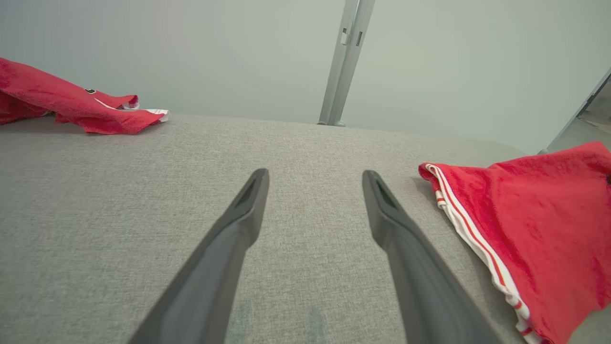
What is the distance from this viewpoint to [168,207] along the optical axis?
0.200 m

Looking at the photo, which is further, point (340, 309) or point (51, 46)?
point (51, 46)

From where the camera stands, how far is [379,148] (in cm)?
36.3

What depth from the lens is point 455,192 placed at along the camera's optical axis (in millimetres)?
260

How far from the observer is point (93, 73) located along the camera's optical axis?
54.1 cm

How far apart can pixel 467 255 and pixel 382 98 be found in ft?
1.961

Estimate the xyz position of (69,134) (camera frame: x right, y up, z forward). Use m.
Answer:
(-0.275, 0.034, 0.260)

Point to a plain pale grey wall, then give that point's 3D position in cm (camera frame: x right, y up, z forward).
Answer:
(215, 47), at (-21.7, 28.4, 56.1)

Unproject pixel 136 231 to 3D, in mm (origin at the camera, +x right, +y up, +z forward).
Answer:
(-130, -52, 177)

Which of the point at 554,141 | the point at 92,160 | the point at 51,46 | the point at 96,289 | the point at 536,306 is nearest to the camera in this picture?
the point at 96,289

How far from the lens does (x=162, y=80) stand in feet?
1.908

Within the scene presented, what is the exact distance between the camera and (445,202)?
252 mm

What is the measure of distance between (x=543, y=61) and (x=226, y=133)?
41.59 inches

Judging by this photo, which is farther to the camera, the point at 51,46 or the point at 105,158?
the point at 51,46

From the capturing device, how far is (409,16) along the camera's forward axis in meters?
0.602

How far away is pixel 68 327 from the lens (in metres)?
0.122

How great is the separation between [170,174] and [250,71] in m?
0.454

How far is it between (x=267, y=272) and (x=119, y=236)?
115 mm
